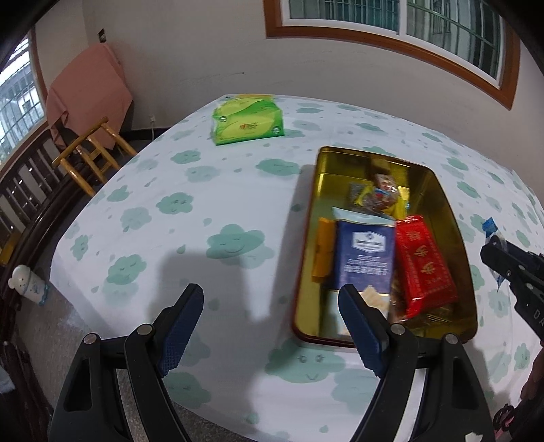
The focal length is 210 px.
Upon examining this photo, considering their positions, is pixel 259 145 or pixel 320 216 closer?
pixel 320 216

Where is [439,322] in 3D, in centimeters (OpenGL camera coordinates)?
(16.7, -9.0, -14.2)

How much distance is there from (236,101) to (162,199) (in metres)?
0.24

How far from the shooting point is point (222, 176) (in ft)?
1.02

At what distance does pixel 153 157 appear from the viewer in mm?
381

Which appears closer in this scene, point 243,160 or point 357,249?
point 357,249

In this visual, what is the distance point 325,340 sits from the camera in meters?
0.12

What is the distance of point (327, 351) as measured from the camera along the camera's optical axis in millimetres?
157

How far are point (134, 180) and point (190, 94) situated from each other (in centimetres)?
142.9

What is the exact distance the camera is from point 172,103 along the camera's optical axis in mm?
1425

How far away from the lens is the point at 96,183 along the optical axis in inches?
58.46

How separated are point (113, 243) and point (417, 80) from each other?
137.7cm

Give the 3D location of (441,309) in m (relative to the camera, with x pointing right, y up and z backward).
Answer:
(0.162, -0.074, -0.139)

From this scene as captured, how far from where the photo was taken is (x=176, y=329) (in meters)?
0.08

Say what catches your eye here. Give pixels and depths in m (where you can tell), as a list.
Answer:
- tall blue cracker box [366, 252]: 0.159 m
- rectangular tin [439, 190]: 0.206 m
- glossy red packet [423, 269]: 0.153 m
- pink cloth [90, 99]
- bench [86, 148]
- narrow orange packet [325, 250]: 0.205 m

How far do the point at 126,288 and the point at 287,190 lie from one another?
24.4 centimetres

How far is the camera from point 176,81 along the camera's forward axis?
1.24m

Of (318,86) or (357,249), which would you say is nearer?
(357,249)
